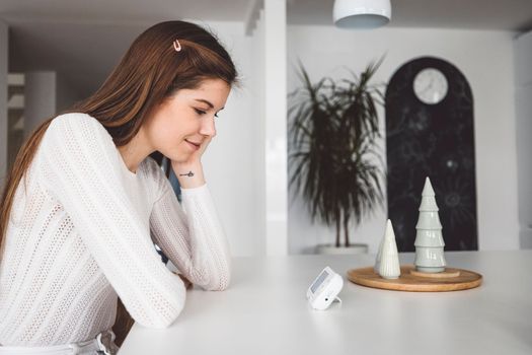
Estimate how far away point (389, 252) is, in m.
1.460
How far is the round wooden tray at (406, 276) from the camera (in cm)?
140.9
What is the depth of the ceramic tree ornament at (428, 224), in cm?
149.6
